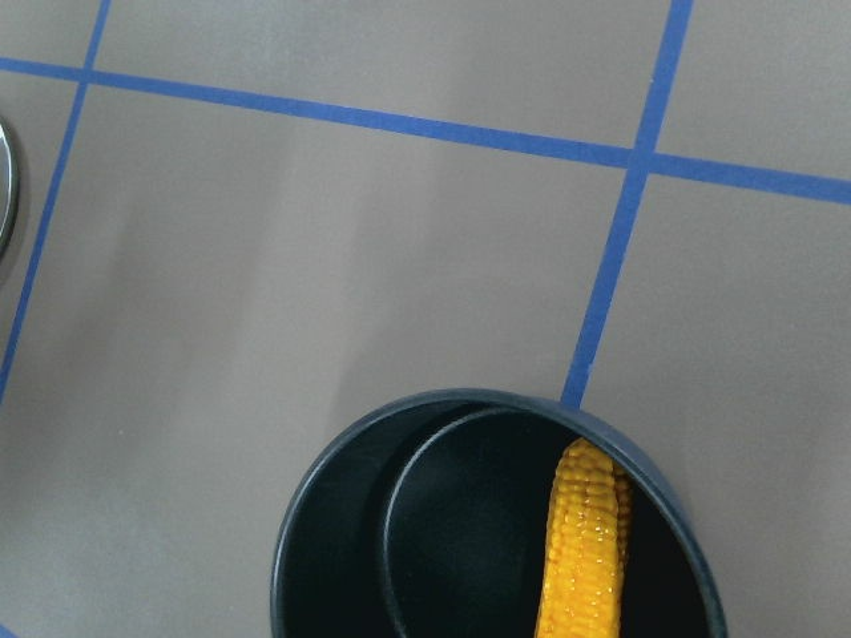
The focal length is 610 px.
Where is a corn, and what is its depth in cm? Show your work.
Location: (592, 491)
Opposite edges: (547, 537), (625, 544)
Apparent size = √((625 - 547)² + (544 - 537)²) = 78 px
Physical size ≈ 3.3 cm
Depth = focal length · physical size / apparent size = 610 · 3.3 / 78 = 25.8 cm
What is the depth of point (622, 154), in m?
0.30
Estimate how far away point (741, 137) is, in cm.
28.2
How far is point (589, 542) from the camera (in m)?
0.26
